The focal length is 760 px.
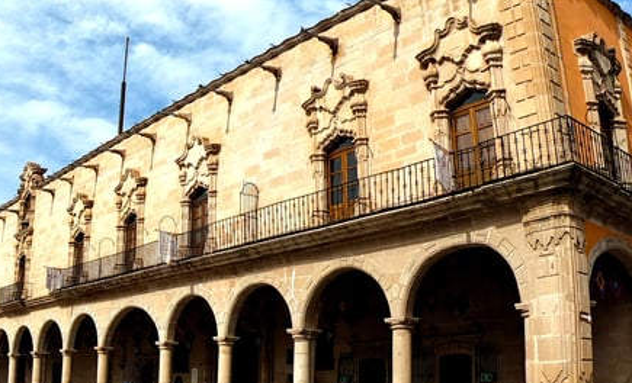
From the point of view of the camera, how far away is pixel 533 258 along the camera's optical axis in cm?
1422

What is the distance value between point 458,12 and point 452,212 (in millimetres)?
4674

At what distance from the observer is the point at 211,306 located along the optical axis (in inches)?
838

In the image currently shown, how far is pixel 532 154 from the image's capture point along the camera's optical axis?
49.1ft

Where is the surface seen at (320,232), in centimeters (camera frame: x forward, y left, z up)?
(1776, -4, -96)

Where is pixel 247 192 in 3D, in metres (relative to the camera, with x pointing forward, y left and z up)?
(21.32, 1.97, -0.02)

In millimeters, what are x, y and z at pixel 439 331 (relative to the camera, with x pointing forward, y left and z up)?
(18808, -2863, -3348)

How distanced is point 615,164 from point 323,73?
23.8 feet

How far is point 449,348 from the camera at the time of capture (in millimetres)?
18587

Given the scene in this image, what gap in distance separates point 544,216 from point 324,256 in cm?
561

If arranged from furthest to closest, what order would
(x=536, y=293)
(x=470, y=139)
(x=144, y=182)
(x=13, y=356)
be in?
1. (x=13, y=356)
2. (x=144, y=182)
3. (x=470, y=139)
4. (x=536, y=293)

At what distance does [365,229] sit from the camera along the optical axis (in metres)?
16.9

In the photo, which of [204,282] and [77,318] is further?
[77,318]

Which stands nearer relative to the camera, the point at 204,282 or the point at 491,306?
the point at 491,306

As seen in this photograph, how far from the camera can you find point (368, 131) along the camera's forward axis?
18.6 m

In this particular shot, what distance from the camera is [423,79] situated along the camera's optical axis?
57.7 ft

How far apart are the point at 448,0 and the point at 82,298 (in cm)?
1756

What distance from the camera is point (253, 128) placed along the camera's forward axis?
867 inches

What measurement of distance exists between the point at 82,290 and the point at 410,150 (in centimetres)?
1512

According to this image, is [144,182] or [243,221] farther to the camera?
[144,182]

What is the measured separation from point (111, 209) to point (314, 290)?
13.3 m

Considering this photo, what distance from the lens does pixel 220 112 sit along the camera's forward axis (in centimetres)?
2348

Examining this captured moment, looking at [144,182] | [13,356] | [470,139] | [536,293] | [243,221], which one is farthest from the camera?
[13,356]
